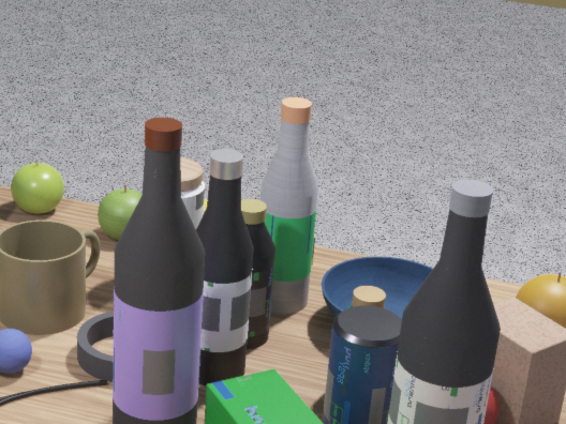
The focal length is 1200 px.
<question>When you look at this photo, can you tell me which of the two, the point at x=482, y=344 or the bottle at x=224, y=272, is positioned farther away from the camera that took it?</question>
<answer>the bottle at x=224, y=272</answer>
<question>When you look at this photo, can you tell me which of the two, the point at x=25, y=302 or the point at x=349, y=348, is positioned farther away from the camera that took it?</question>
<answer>the point at x=25, y=302</answer>
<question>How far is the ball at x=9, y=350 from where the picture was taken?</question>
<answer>112.3 centimetres</answer>
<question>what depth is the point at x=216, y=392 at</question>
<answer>102.8 centimetres</answer>
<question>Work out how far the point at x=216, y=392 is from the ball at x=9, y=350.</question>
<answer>22.3 centimetres</answer>
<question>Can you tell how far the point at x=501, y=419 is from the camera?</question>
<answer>112.1 centimetres</answer>
